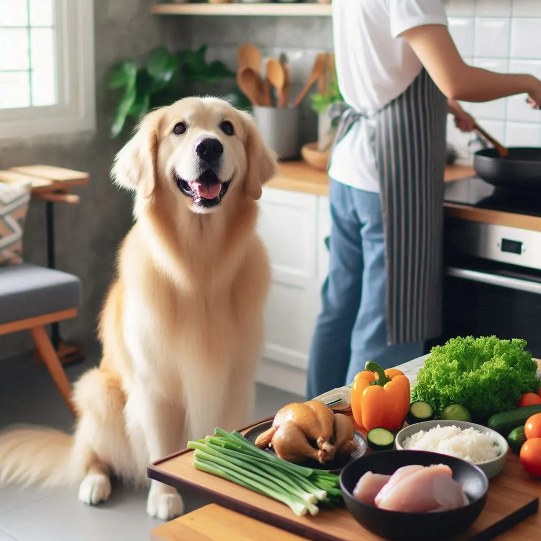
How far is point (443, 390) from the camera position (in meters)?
1.34

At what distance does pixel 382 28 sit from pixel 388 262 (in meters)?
0.67

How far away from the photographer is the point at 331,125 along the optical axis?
3.44m

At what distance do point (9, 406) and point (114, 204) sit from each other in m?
1.22

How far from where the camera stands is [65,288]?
10.3 feet

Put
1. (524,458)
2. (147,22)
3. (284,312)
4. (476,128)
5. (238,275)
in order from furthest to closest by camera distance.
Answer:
(147,22)
(284,312)
(476,128)
(238,275)
(524,458)

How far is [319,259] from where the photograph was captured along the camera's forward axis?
3.25 metres

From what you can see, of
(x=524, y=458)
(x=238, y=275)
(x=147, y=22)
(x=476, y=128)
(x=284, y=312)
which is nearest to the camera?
(x=524, y=458)

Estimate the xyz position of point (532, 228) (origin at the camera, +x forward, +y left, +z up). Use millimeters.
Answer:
(2470, -767, 122)

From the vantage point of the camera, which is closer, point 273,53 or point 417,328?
point 417,328

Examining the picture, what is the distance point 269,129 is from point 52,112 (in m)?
1.05

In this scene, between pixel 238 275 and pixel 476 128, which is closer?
pixel 238 275

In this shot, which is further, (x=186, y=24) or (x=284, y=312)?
(x=186, y=24)

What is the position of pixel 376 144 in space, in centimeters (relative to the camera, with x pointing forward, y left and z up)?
(248, -31, 37)

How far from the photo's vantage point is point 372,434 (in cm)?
125

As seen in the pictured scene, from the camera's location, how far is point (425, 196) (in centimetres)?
253

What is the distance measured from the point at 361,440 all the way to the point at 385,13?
1.42 m

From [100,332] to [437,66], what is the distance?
1.31m

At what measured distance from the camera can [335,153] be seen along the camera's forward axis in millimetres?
2640

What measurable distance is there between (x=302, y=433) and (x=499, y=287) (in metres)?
1.55

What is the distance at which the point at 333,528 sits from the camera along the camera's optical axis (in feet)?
3.47

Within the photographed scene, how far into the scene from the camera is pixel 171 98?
13.0 feet

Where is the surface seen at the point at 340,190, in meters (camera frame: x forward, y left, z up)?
(2.60, -0.22, 0.25)
